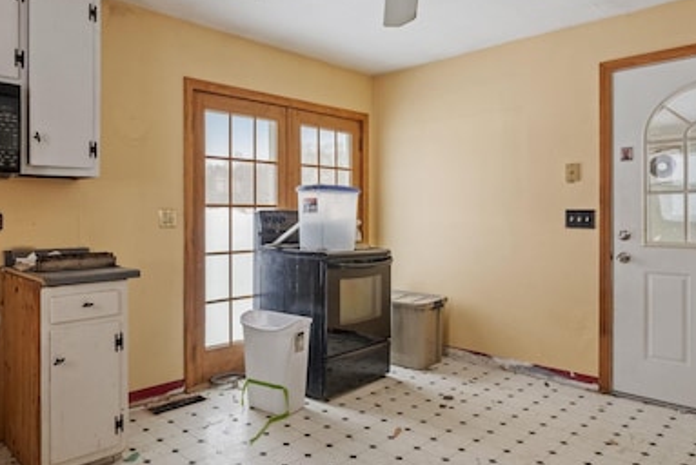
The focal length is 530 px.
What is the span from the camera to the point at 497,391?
360cm

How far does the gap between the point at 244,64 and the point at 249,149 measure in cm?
60

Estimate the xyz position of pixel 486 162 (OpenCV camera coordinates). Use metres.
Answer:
(1.00, -0.53, 4.14)

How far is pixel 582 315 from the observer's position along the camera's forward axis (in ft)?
12.3

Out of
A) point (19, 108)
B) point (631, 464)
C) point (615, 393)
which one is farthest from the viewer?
point (615, 393)

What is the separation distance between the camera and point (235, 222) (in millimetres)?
3662

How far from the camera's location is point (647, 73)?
11.3 feet

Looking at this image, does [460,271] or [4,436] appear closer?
[4,436]

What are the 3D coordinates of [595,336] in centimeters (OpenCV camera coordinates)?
(156, 67, 370)

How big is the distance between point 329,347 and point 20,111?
2.16 m

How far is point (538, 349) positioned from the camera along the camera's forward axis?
393cm

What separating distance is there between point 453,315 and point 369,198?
1.21 metres

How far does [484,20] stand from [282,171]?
170 centimetres

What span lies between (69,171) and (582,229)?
3.18 meters

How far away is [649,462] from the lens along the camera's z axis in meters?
2.71

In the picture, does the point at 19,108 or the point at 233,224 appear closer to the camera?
the point at 19,108

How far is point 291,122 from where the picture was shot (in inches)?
158

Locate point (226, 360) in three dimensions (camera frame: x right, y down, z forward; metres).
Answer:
(-0.86, 0.88, 3.58)

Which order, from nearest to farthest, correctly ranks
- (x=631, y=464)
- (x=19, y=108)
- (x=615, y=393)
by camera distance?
(x=19, y=108) → (x=631, y=464) → (x=615, y=393)

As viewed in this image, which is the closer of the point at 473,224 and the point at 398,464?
the point at 398,464

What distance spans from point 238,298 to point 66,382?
1.64 m

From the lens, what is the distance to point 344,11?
10.5 feet

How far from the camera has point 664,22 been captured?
339 cm
